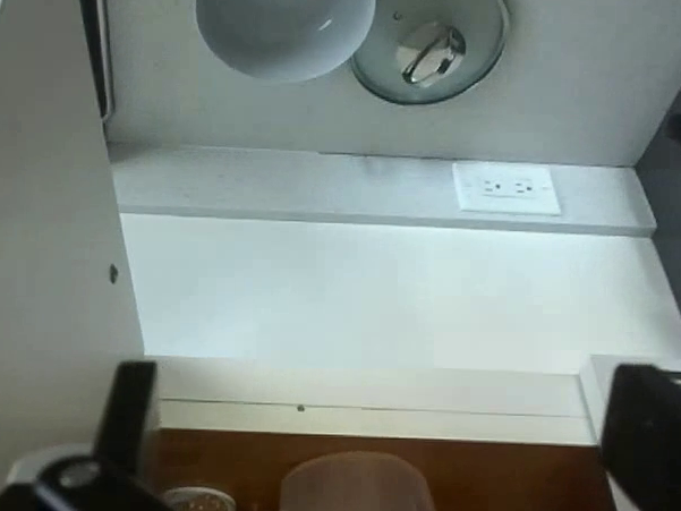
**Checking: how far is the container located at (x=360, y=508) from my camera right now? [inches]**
18.8

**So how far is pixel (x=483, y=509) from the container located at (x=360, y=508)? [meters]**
0.140

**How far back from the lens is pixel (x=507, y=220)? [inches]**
41.6

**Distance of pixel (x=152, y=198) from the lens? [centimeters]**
98.9

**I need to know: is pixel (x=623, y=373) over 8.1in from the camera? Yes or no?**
No.

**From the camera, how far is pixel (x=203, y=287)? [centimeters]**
92.7

